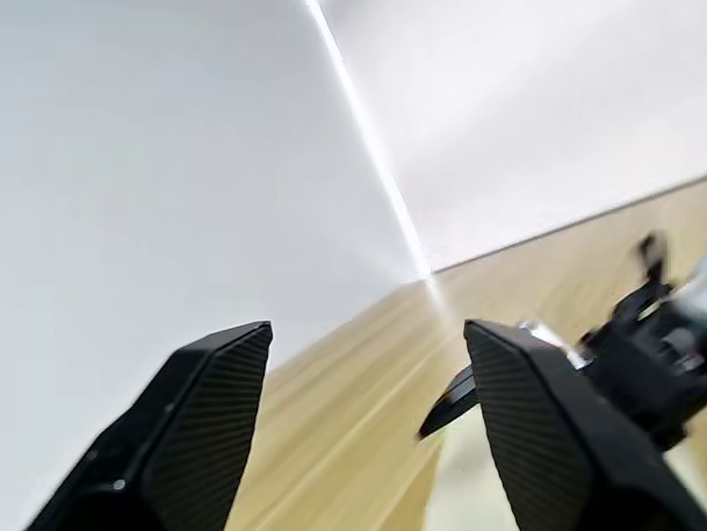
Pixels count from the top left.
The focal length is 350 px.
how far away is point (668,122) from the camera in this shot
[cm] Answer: 67.2 cm
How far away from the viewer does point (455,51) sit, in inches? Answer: 33.6 in
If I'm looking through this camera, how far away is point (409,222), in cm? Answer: 105.9 cm
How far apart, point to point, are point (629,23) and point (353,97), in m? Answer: 0.631 m
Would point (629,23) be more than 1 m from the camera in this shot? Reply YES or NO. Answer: NO
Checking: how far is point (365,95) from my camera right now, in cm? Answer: 101.8 cm
